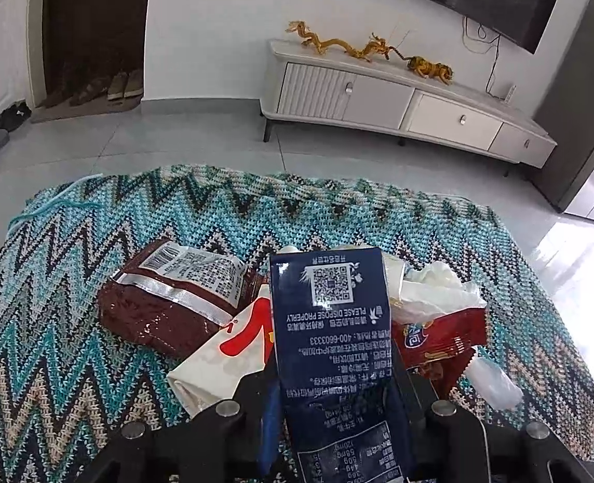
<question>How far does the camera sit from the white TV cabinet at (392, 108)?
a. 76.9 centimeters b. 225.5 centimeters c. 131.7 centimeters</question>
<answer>c.</answer>
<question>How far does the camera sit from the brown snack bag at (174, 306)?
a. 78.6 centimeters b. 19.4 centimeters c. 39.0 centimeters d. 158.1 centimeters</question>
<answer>b.</answer>
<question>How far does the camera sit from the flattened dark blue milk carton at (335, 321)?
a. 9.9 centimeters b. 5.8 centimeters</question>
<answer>a.</answer>
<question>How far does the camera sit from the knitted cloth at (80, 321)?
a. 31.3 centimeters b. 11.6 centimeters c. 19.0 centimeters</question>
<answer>c.</answer>
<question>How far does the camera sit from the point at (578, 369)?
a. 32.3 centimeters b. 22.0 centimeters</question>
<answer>b.</answer>
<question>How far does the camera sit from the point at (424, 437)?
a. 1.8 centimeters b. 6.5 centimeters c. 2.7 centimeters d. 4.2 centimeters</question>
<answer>b.</answer>
